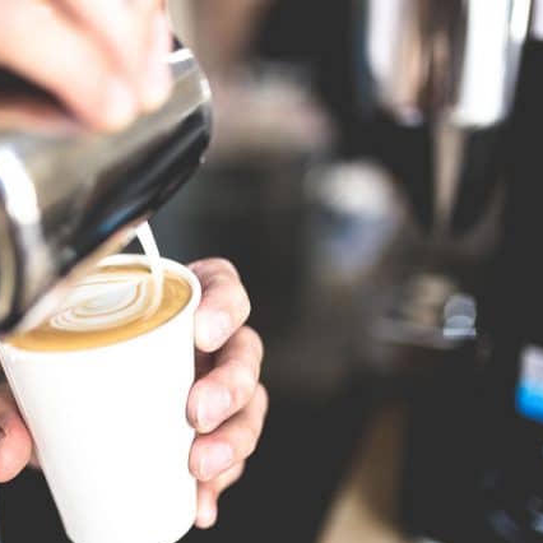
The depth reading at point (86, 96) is 41.5 cm.
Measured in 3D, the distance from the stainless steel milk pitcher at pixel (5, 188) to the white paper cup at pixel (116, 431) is 14.1 cm.
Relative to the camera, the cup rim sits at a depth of 56.3 cm.
